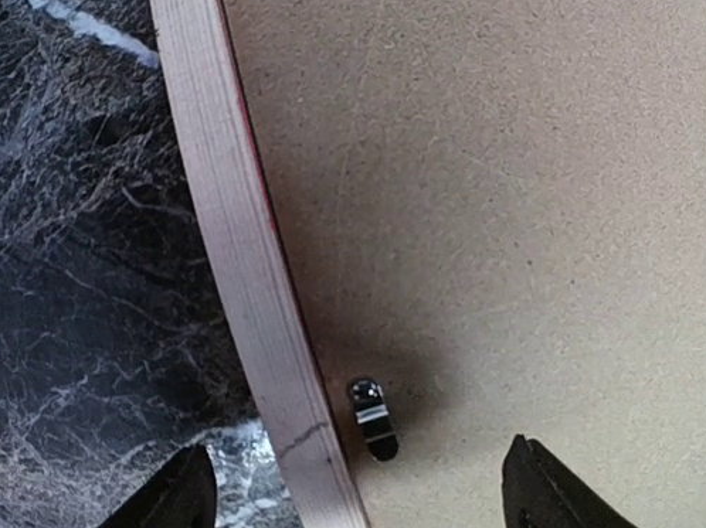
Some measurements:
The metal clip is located thirty-one millimetres from the end effector's fingertips.
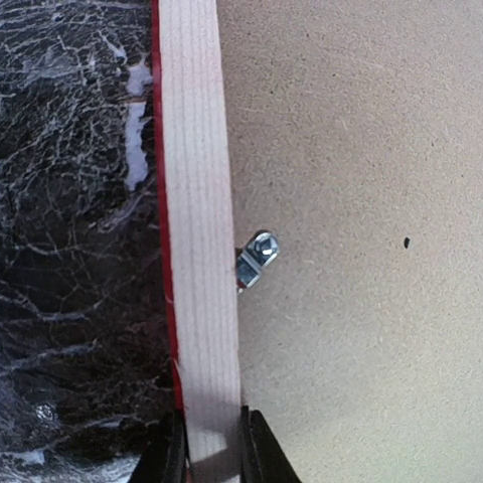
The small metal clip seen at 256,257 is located fifty-one millimetres from the end effector's fingertips.
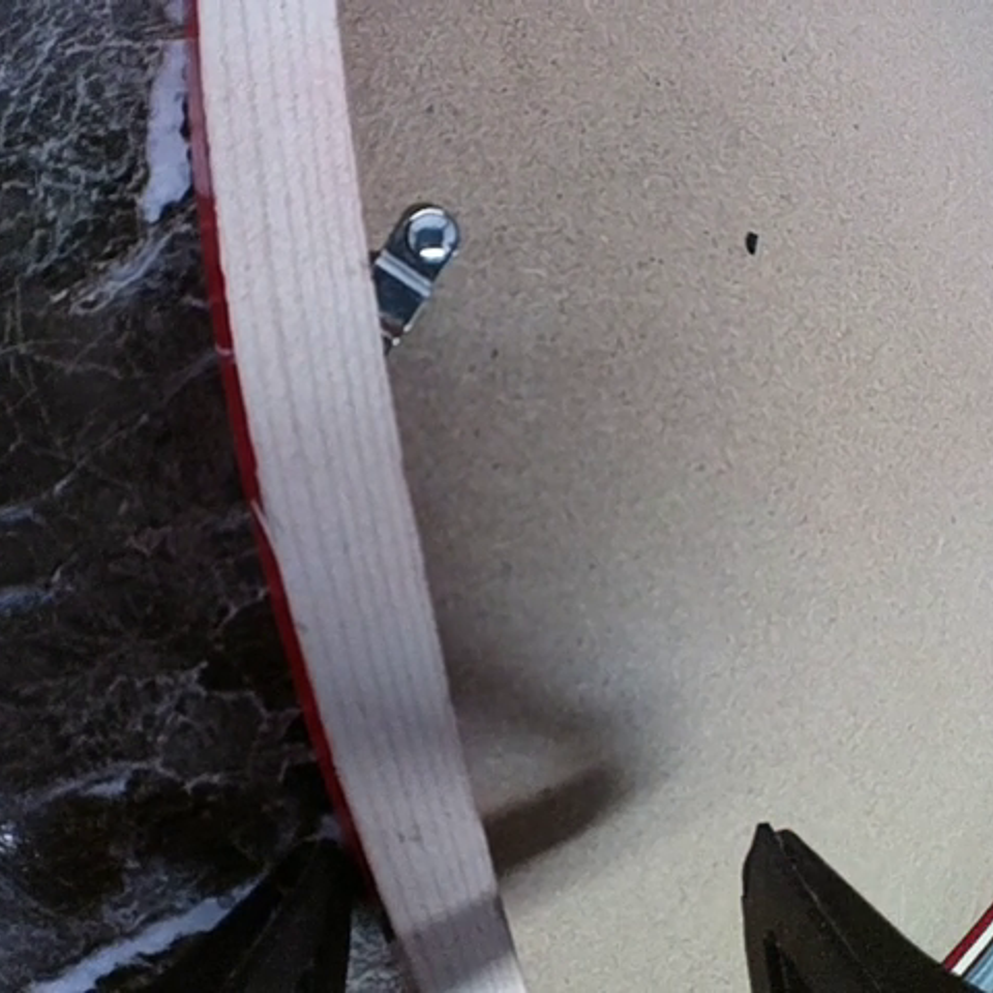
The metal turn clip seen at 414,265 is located eighty-six millimetres from the end effector's fingertips.
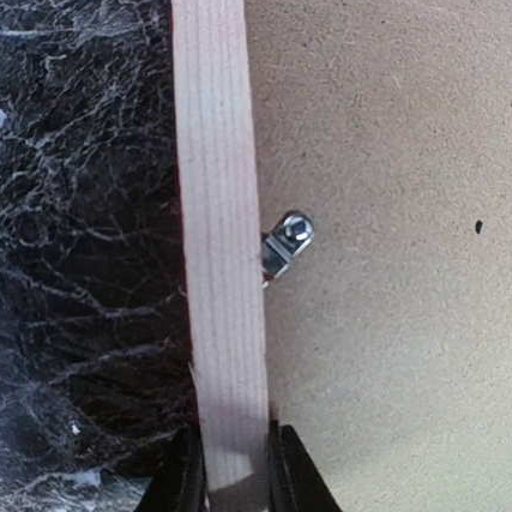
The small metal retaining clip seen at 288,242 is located fifty-one millimetres from the end effector's fingertips.
